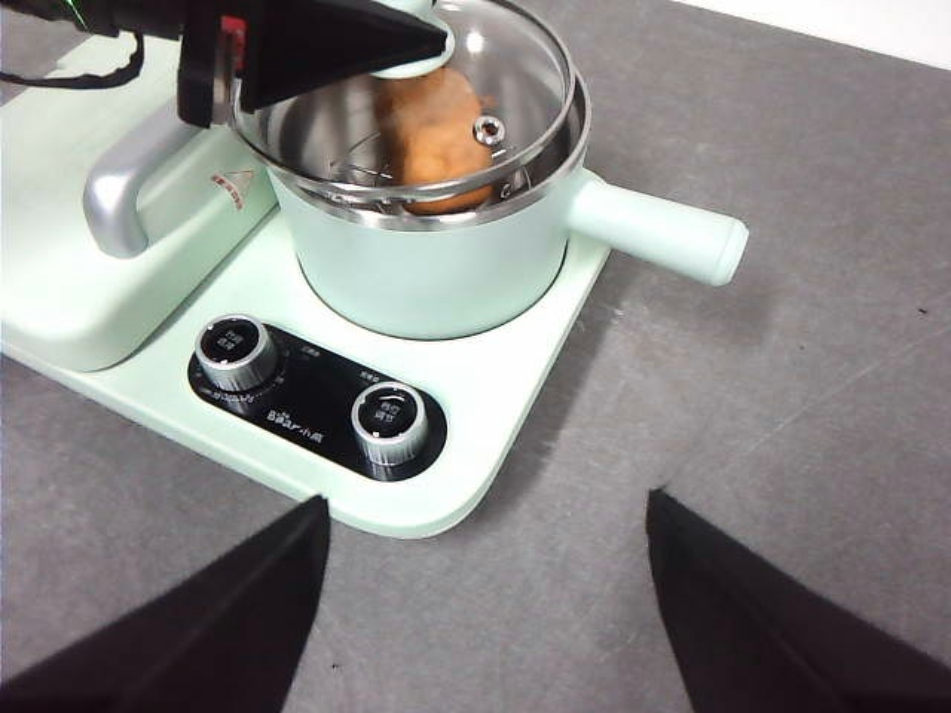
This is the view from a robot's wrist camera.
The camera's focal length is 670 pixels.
Question: Moving forward 500 millimeters along where it's aimed, does the hand stay short of the orange-brown potato at column 434, row 134?
Answer: no

Question: The orange-brown potato at column 434, row 134 is the target. How far do I shift sideways and vertically to align?
Answer: 25 millimeters left and 55 millimeters up

